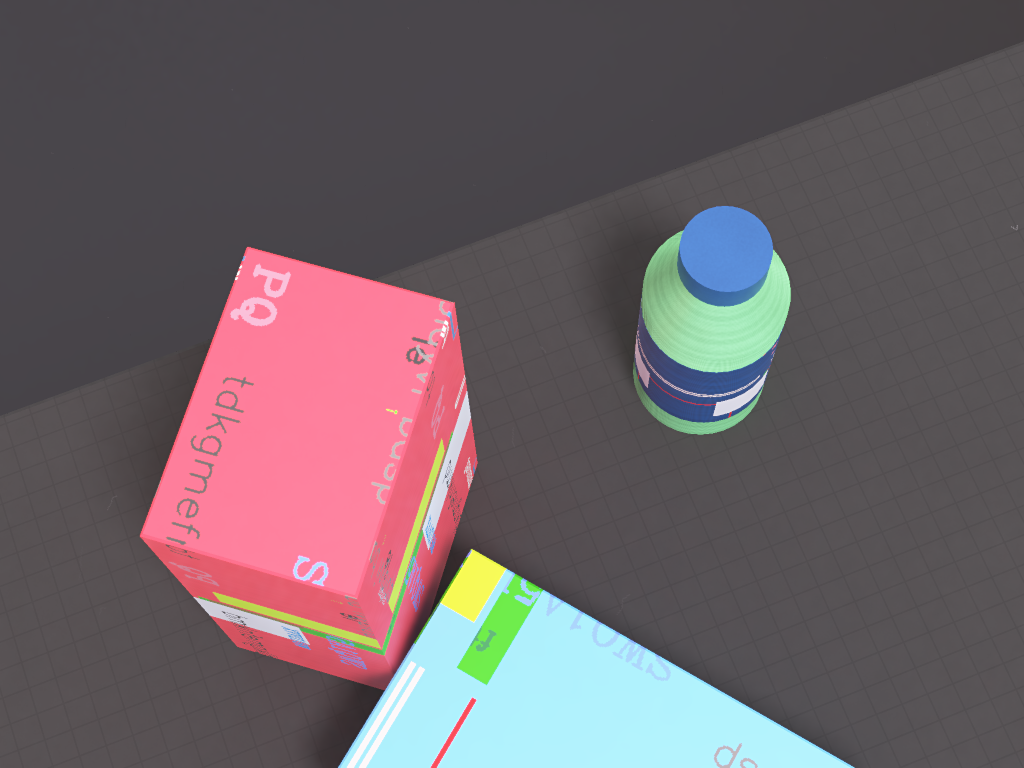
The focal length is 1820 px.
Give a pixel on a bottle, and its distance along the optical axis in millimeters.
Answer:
(710, 321), 601 millimeters

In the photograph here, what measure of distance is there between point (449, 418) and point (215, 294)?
893mm

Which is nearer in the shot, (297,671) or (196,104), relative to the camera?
(297,671)

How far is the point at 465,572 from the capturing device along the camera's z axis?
0.614 m

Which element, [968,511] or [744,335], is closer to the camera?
[744,335]

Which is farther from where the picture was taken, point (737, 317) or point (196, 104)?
point (196, 104)

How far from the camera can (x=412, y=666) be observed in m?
0.604

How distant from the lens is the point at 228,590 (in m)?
0.555

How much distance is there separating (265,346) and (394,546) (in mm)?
72

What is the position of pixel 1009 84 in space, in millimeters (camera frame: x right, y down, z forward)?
(201, -121, 737)

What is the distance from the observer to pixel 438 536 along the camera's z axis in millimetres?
636

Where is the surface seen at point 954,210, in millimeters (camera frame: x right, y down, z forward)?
(175, -68, 720)

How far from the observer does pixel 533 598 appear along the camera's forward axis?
611mm

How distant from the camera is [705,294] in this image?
0.588 metres

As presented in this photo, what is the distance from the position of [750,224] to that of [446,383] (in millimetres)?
114

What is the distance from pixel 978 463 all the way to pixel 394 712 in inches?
9.60

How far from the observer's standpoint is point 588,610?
26.43 inches

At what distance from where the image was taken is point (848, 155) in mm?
728
